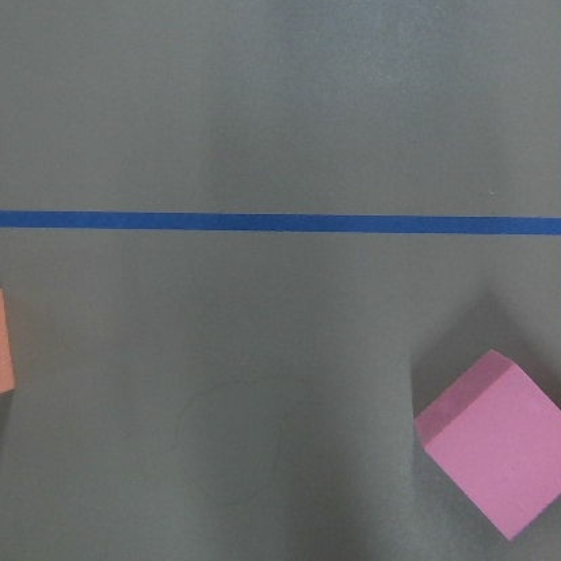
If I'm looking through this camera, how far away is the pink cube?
The camera is 11.6 in from the pink cube.
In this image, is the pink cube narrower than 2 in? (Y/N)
N
